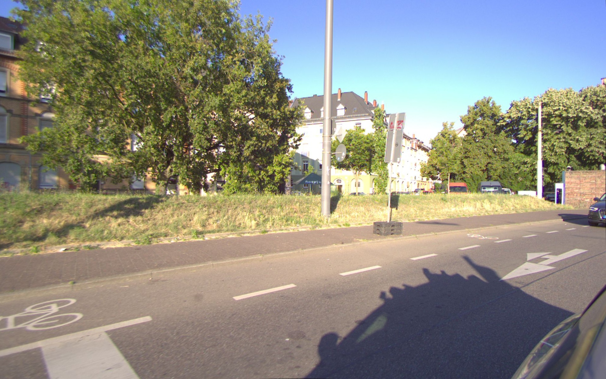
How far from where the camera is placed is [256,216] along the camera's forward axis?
988 centimetres

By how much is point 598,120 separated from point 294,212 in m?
47.8

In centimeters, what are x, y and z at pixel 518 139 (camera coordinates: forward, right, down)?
(4727, 3317, -679)

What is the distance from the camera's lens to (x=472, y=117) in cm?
4802

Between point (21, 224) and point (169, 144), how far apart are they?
38.0 feet

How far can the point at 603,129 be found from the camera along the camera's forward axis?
124 feet

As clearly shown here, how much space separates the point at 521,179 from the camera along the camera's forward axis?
43.8 meters

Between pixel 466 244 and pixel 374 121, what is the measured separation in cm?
1324

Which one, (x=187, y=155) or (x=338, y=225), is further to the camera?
(x=187, y=155)

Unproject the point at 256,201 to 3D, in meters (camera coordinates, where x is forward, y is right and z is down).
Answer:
(10.87, -1.49, 0.51)

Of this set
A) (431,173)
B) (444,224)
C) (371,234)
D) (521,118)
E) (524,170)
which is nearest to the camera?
(371,234)

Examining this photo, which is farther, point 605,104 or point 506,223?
point 605,104

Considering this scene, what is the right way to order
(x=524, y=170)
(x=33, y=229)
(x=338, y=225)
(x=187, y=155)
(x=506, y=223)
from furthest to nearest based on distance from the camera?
(x=524, y=170)
(x=187, y=155)
(x=506, y=223)
(x=338, y=225)
(x=33, y=229)

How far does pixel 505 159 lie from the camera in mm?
45871

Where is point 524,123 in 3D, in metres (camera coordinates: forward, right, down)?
(46.35, 33.38, -8.93)

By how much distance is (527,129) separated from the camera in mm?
43486

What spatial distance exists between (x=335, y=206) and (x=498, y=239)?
217 inches

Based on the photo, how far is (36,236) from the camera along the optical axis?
251 inches

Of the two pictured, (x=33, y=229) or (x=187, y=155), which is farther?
(x=187, y=155)

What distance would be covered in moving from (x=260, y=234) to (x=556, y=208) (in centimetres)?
2284

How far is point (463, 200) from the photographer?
18.1 metres

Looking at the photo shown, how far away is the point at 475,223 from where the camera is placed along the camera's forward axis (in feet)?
38.9

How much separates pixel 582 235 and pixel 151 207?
13.3 metres
